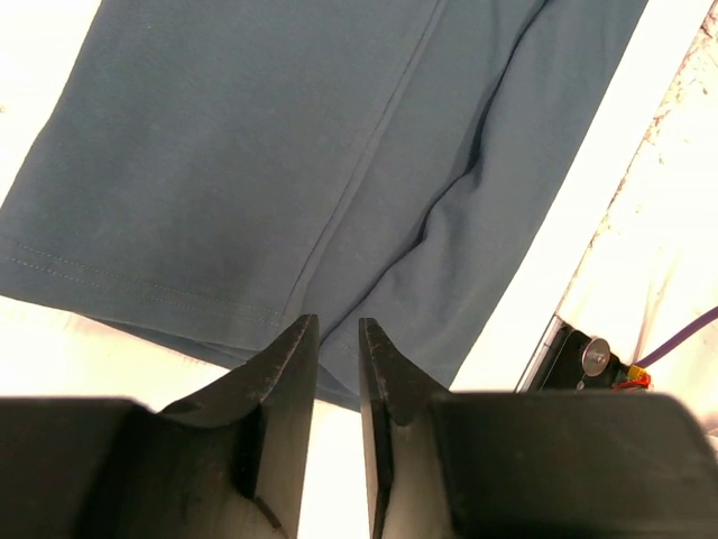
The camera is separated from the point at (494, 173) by 27.3 cm.
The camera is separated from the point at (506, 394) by 3.5 cm.
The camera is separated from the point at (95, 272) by 19.9 cm.
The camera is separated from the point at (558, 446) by 3.2 cm.
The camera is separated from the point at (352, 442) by 26.8 cm.
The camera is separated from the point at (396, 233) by 25.4 cm.
